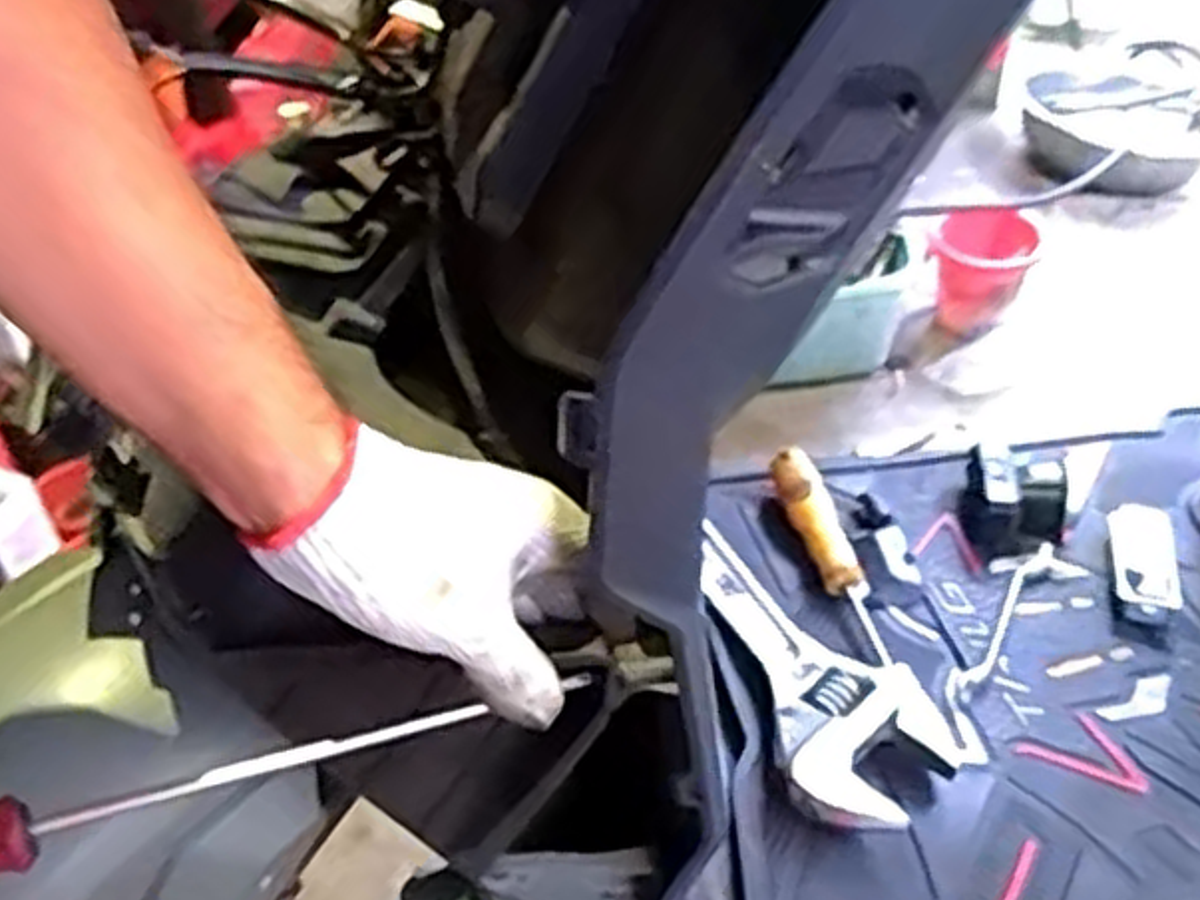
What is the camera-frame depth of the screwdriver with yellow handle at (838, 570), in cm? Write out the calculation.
Opposite edges: (780, 451), (887, 665)
Real span across the line of sight ≈ 15.1 cm
Apparent span = √((887 − 780)² + (665 − 451)²) = 239 px
Focal length ≈ 1290 px
Depth = focal length × real span ÷ apparent span = 1290 × 15.1 ÷ 239 = 81.5 cm
